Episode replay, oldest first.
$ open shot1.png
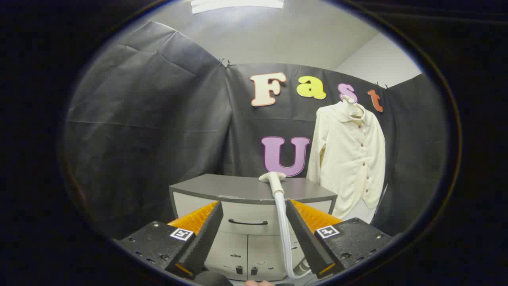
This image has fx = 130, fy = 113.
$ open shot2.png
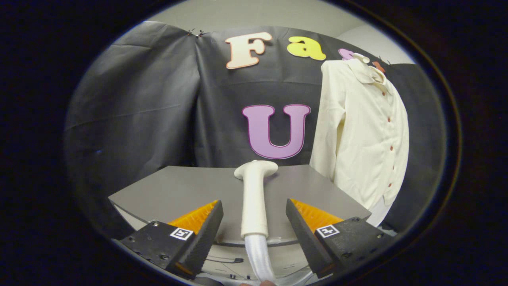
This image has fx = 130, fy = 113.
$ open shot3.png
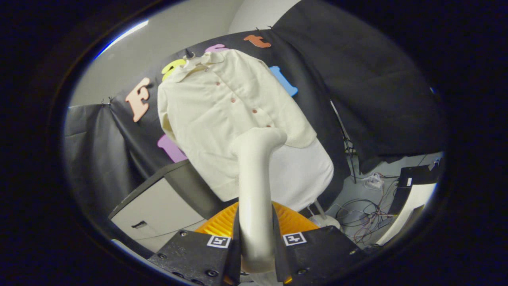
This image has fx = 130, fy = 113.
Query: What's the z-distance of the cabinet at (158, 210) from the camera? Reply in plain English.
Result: Around 8.2 in.
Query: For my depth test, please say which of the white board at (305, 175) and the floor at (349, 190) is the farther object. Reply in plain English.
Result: The floor is farther.
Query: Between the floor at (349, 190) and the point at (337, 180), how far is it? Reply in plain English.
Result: Straight line: 9.7 in.
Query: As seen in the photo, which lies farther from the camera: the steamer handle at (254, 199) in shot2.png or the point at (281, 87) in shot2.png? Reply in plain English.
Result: My answer is the point at (281, 87) in shot2.png.
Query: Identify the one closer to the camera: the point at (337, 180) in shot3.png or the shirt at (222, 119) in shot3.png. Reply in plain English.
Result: The shirt at (222, 119) in shot3.png is closest.
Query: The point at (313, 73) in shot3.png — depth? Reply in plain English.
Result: The point at (313, 73) in shot3.png sits about 29.8 in away.
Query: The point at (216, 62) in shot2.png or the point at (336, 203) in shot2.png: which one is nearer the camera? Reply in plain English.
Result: The closer one is the point at (336, 203) in shot2.png.
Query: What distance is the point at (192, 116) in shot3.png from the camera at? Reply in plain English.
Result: Roughly 14.4 in.
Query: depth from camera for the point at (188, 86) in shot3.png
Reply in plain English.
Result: Somewhere near 14.6 in.
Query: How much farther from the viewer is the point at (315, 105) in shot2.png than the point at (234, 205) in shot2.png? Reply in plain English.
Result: It's 13.8 in farther away.
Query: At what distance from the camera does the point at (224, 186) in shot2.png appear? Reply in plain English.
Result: 10.9 in.
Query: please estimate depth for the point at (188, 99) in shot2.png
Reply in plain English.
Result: Somewhere near 18.8 in.
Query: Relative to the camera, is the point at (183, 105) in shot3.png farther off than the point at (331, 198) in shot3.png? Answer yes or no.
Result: no
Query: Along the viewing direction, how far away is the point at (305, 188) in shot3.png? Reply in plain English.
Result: Maybe 15.4 in.
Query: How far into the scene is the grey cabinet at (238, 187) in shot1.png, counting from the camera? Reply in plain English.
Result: Looks like 16.8 in.
